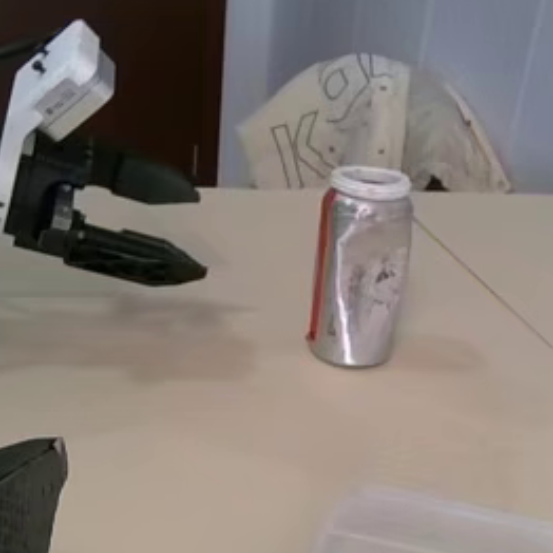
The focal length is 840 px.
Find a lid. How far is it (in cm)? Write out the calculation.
Position in the image: (364, 182)
Edges: (330, 183), (410, 183)
Span in the image = 410 - 330 = 80 px
Real span ≈ 4.4 cm
Depth = focal length * real span / span in the image = 840 * 4.4 / 80 = 46.2 cm
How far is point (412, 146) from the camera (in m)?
1.376
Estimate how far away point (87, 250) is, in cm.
43.0
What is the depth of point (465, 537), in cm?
33.7
